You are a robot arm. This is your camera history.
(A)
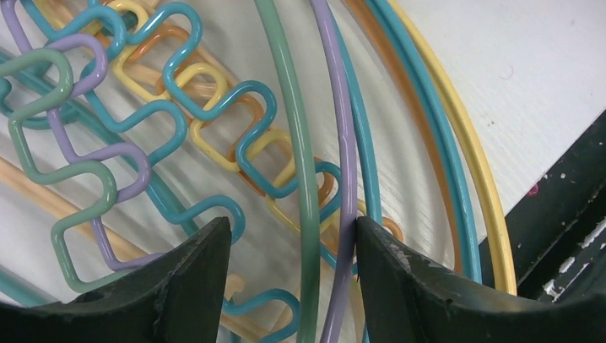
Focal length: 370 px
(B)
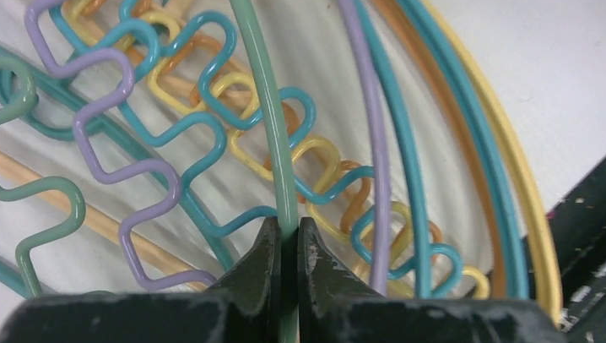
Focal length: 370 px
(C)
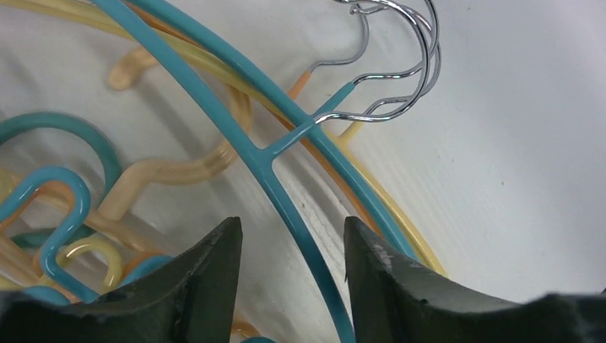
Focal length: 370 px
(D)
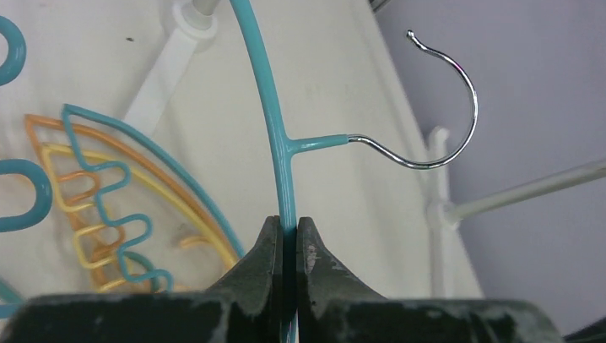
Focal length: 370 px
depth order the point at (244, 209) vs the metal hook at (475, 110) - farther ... metal hook at (475, 110)
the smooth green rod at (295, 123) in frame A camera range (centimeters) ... 14.9
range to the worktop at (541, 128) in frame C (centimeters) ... 23.8
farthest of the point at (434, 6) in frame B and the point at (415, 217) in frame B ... point at (434, 6) in frame B
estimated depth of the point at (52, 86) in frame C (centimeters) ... 16.0
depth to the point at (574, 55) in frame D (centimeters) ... 56.4
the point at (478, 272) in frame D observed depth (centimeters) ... 70.4
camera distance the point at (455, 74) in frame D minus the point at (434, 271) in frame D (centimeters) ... 11.4
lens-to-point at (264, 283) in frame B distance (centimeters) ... 8.1
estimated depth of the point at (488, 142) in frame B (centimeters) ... 18.4
